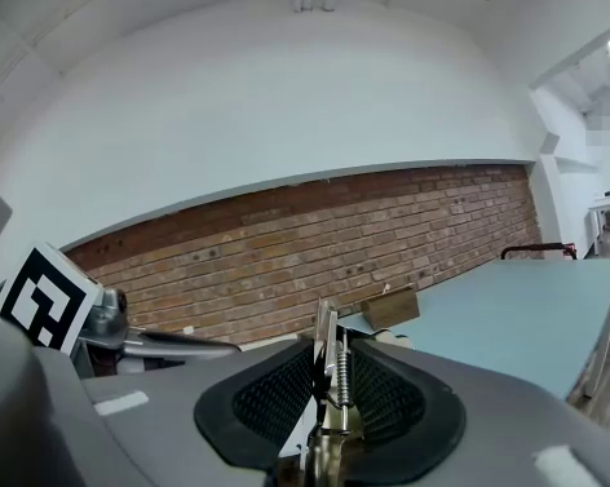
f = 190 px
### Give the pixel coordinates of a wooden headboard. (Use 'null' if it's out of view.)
null

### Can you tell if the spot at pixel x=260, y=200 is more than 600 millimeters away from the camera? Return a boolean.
True

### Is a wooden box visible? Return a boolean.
True

